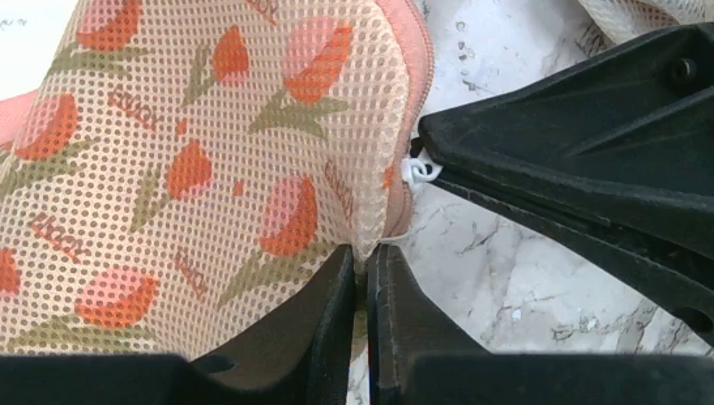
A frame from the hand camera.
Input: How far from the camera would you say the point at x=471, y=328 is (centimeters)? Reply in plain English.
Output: From where the picture was taken, the point at x=471, y=328 is about 30.6 cm away.
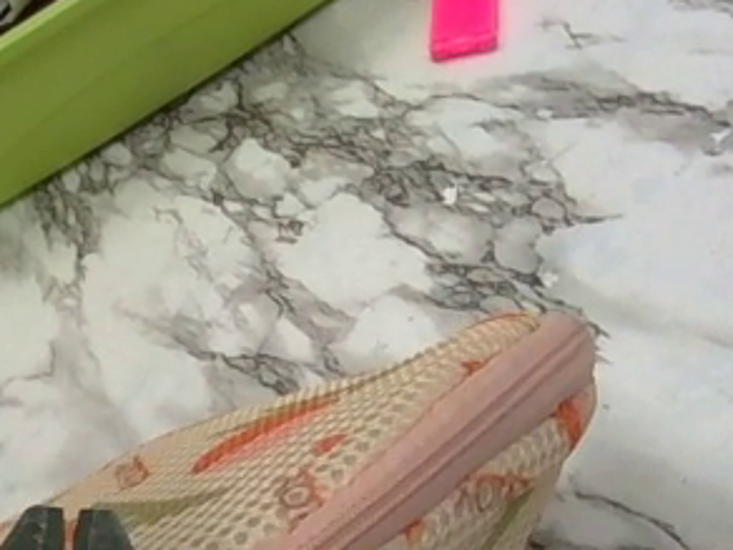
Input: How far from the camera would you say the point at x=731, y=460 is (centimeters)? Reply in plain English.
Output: From where the picture was taken, the point at x=731, y=460 is about 31.0 cm away.
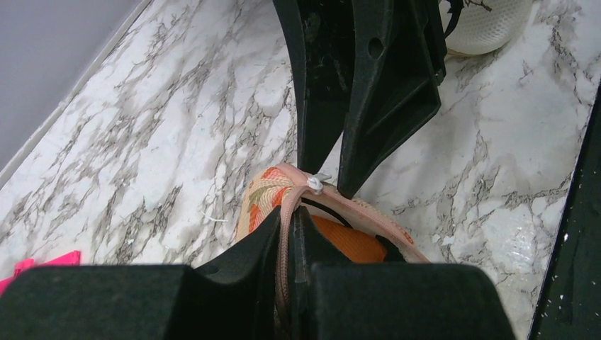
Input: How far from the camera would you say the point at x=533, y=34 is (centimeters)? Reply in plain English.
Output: From where the picture was taken, the point at x=533, y=34 is about 32.9 cm away.
